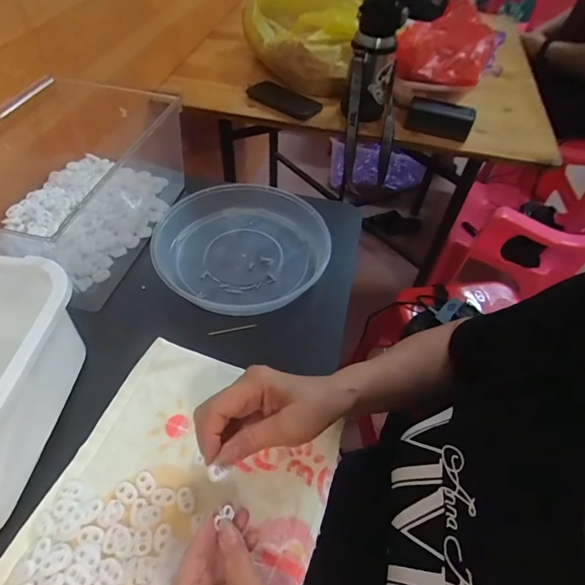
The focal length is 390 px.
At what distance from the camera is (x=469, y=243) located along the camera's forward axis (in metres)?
1.242

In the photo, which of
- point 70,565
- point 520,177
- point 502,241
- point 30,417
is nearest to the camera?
point 70,565

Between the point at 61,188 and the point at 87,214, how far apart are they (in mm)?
67

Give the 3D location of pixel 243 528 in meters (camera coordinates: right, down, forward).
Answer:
(-0.039, 0.185, 0.307)

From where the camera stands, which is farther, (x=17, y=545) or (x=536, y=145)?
(x=536, y=145)

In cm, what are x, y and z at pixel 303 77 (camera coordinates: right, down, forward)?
(2.5, -48.9, 89.5)

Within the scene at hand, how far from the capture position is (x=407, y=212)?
5.988ft

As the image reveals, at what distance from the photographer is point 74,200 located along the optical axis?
1.871 feet

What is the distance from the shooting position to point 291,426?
311 mm

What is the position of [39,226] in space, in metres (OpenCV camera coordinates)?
(-0.348, -0.091, 0.541)

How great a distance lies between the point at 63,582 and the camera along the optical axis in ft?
1.024

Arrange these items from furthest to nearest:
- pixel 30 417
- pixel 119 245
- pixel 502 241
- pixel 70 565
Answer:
pixel 502 241 > pixel 119 245 > pixel 30 417 > pixel 70 565

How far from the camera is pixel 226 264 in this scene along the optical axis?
555mm

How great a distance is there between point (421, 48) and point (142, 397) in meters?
0.854

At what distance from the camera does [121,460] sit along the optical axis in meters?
0.382

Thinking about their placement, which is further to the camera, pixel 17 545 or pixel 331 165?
pixel 331 165

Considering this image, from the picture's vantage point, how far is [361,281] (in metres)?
1.501

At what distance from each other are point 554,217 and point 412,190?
1.857 feet

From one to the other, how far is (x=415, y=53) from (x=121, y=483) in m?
0.909

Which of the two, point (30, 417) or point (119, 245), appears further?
point (119, 245)

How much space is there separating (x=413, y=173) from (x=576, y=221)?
73.3 centimetres

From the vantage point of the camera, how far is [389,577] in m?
0.311

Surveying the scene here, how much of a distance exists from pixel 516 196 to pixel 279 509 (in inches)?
57.75
